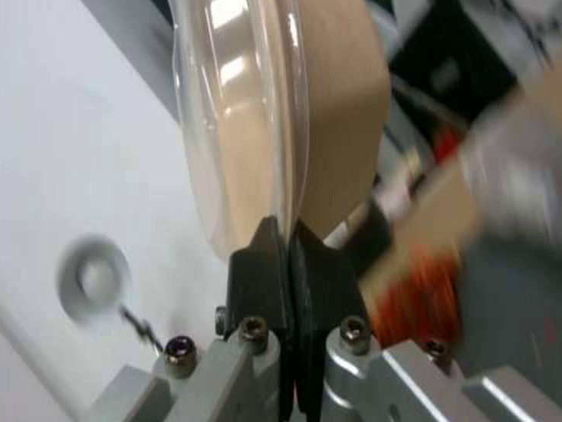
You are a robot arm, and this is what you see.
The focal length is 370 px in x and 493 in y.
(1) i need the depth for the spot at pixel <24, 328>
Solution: 105.9 cm
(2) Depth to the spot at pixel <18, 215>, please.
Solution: 99.0 cm
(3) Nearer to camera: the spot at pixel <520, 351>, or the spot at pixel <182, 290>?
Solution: the spot at pixel <520, 351>
